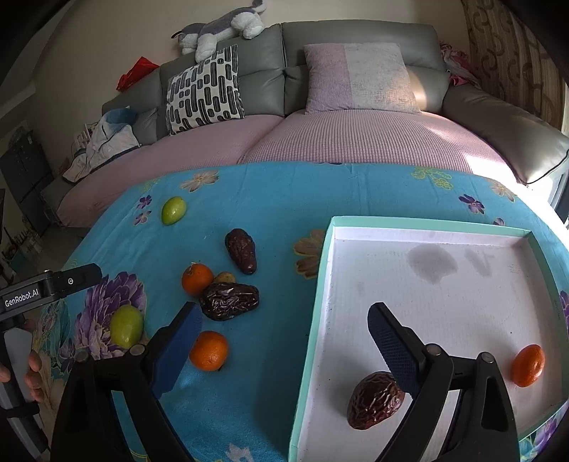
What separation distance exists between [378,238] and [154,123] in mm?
1379

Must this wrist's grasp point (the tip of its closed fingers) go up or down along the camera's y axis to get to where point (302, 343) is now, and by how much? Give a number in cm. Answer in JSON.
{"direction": "down", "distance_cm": 4.6}

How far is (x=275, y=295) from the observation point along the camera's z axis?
205 mm

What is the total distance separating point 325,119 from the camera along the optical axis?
0.549m

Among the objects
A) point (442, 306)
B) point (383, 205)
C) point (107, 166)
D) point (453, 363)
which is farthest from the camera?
point (107, 166)

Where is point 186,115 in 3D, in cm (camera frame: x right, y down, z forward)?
(-41.5, -55.1, 74.4)

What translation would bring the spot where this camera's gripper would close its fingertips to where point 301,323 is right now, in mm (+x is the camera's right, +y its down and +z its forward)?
(15, 32, 51)

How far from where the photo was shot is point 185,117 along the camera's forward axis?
75.2 centimetres

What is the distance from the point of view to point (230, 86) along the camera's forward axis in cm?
71.8

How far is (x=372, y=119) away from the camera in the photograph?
491mm

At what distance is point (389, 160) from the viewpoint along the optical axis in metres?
0.366

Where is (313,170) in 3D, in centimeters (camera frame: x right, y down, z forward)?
(5.1, -12.4, 35.1)

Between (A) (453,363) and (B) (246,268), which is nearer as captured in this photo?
(A) (453,363)

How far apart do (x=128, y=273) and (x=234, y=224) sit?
0.178m

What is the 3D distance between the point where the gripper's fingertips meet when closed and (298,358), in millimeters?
63

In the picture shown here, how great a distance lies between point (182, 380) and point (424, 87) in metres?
1.089

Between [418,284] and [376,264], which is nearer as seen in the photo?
[418,284]

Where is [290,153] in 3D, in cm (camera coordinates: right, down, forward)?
(1.6, -19.6, 44.1)

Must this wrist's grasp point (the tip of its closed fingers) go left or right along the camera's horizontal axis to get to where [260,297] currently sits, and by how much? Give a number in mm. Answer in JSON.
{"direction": "left", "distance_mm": 24}

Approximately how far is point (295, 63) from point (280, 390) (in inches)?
44.45

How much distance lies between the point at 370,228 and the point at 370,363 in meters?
0.131

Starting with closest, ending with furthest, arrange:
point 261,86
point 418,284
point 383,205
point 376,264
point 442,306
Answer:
point 442,306 < point 418,284 < point 376,264 < point 383,205 < point 261,86

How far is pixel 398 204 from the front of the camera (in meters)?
0.259

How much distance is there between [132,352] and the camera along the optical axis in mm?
63

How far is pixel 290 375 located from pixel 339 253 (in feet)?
0.424

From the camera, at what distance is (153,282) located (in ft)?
0.787

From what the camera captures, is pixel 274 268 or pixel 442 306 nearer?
pixel 442 306
